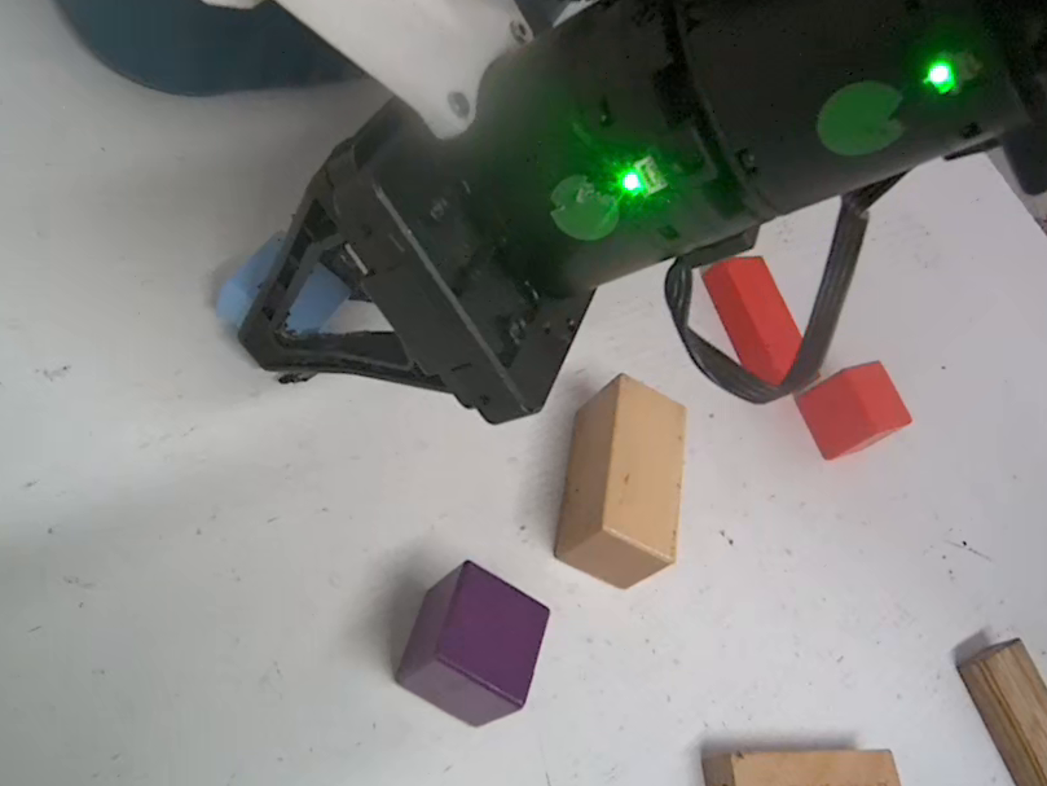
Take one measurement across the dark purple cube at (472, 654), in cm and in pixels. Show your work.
Physical span ~ 3.7 cm
Opposite edges: (444, 708), (509, 585)
Span in the image = sqrt((509 - 444)**2 + (708 - 585)**2) = 139 px
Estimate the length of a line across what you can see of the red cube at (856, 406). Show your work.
Physical span ~ 3.9 cm
Opposite edges: (810, 431), (894, 387)
Span in the image = sqrt((894 - 810)**2 + (431 - 387)**2) = 95 px
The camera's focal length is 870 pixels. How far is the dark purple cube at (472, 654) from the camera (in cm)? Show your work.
Depth = focal length * physical span / span in the image = 870 * 3.7 / 139 = 23.2 cm
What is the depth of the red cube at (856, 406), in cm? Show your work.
Depth = focal length * physical span / span in the image = 870 * 3.9 / 95 = 35.7 cm
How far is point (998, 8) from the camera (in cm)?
12.5
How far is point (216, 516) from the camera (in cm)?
24.8
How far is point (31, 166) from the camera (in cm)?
27.0
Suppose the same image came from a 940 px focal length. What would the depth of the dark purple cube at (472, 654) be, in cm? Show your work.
Depth = focal length * physical span / span in the image = 940 * 3.7 / 139 = 25.0 cm
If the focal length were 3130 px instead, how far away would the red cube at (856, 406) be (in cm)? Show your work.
Depth = focal length * physical span / span in the image = 3130 * 3.9 / 95 = 128.5 cm
